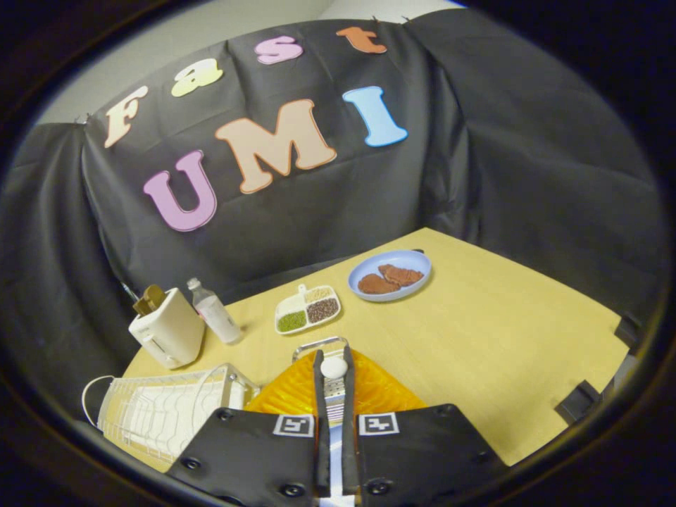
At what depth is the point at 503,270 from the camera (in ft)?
1.307

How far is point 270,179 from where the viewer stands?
2.432 feet

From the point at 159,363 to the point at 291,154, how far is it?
0.904m

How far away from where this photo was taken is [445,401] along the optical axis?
0.689 feet

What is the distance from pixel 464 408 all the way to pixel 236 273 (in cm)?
85.6

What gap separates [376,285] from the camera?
503 millimetres

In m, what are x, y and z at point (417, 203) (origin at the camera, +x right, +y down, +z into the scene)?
(0.291, -0.214, 0.799)

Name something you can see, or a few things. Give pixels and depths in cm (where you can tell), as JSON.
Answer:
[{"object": "spoon", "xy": [334, 367]}, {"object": "cream toaster", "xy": [168, 331], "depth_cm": 41.6}, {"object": "wooden table", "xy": [499, 352], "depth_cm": 24.1}, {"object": "white wire dish rack", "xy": [161, 412]}, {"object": "orange ribbed plate", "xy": [383, 391], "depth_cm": 8.8}, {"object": "small bottle", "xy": [215, 311], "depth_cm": 46.0}]

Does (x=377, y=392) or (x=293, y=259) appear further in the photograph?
(x=293, y=259)

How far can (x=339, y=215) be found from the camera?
32.26 inches

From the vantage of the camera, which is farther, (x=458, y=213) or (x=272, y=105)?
(x=458, y=213)

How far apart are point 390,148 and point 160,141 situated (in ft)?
2.983

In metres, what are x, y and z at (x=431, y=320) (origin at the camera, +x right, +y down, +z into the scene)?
(0.163, 0.132, 0.362)

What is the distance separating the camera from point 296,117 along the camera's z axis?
679 mm

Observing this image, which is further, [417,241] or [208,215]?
[208,215]

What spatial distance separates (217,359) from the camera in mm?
439

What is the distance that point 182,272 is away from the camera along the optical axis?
785 millimetres

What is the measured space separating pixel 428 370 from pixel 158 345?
1.939 feet
